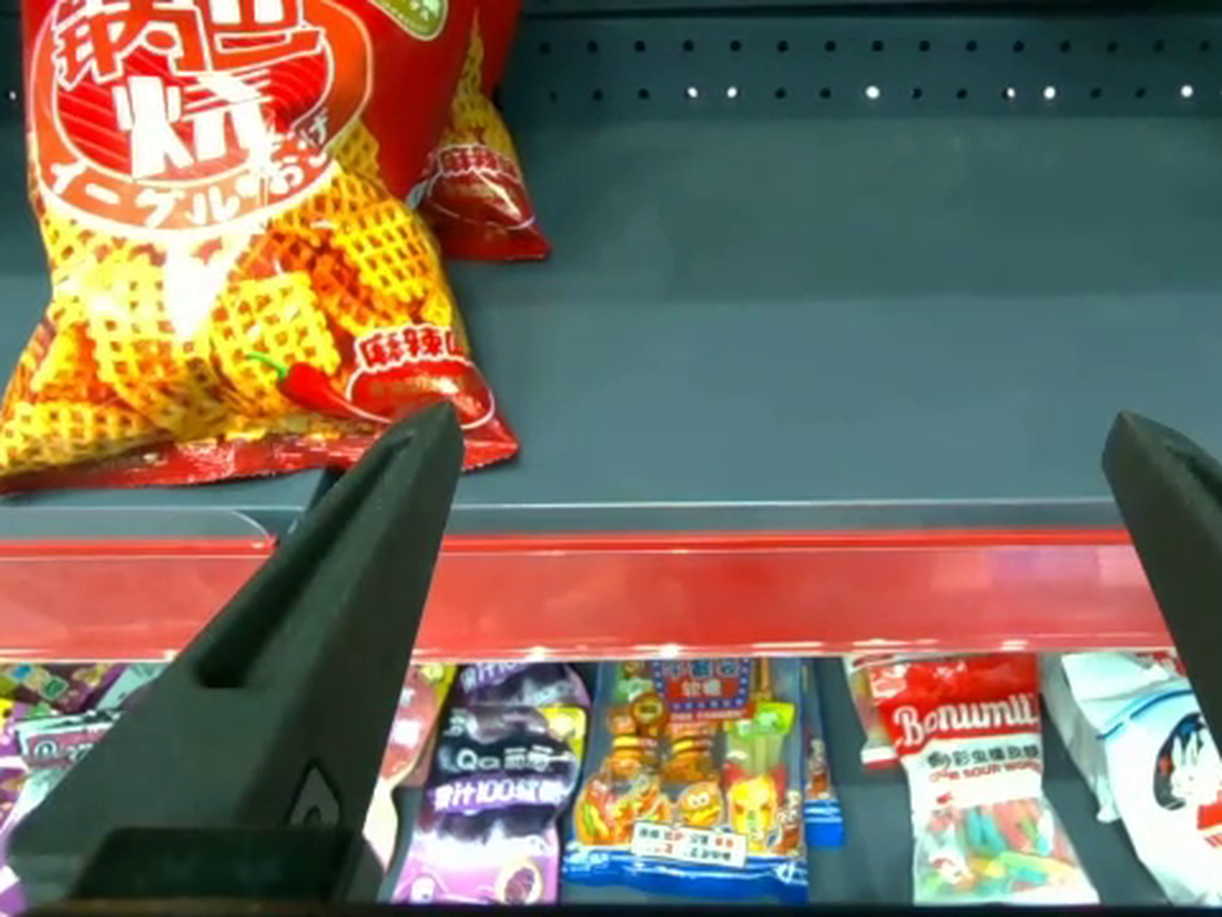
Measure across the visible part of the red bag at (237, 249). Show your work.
Physical size: about 15.0 cm
Edge pixels: (47, 249), (546, 249)
Size in pixels = 546 - 47 = 499 px
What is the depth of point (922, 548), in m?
0.218
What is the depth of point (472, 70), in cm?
29.7
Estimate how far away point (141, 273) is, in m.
0.199
